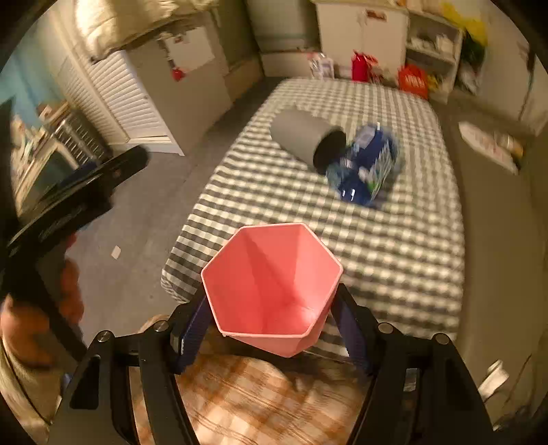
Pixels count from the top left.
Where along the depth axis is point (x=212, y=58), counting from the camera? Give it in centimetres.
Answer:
106.0 centimetres.
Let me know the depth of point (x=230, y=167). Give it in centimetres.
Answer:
33.4 centimetres.
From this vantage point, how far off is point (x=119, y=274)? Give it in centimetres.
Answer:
89.0 centimetres.
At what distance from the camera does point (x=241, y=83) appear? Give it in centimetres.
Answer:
146.8 centimetres.
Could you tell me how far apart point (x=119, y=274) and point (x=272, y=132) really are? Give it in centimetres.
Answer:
108.2 centimetres.
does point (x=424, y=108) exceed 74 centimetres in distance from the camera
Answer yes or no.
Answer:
No.
